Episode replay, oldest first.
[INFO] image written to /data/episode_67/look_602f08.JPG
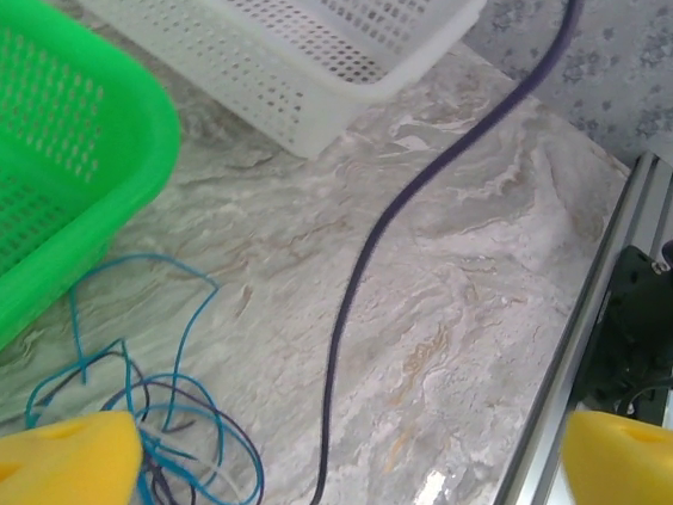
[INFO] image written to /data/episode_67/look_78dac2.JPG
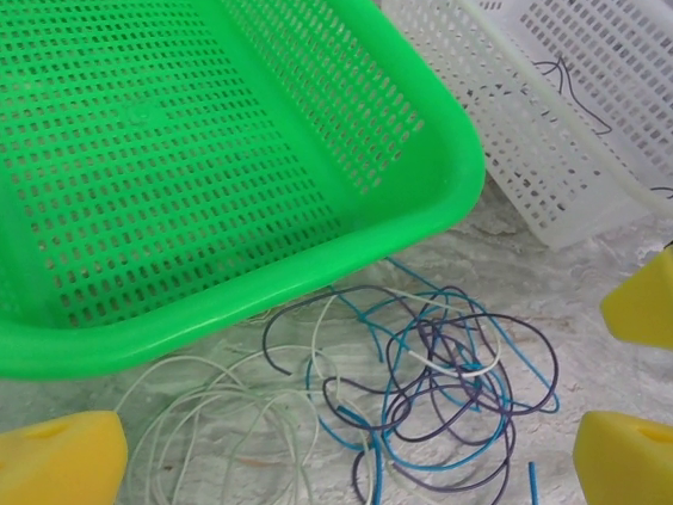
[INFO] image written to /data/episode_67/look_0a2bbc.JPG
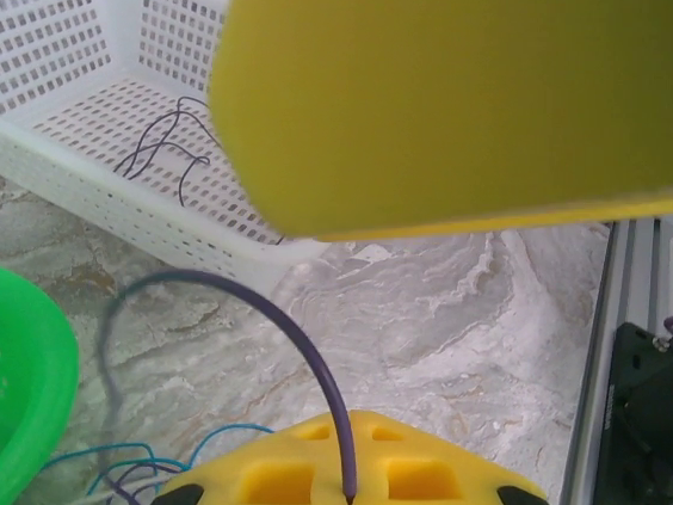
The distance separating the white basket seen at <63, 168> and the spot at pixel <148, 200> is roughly 5.2 centimetres.
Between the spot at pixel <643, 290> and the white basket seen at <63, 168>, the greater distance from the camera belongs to the spot at pixel <643, 290>.
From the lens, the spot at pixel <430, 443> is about 7.5 centimetres away.
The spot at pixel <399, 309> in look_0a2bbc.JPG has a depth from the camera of 38.0 centimetres.
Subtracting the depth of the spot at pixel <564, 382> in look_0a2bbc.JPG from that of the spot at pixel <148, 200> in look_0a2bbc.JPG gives -11.5 centimetres.
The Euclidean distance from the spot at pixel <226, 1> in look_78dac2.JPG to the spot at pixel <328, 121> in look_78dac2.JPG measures 14.8 centimetres.
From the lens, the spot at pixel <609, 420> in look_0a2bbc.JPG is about 34.8 centimetres away.
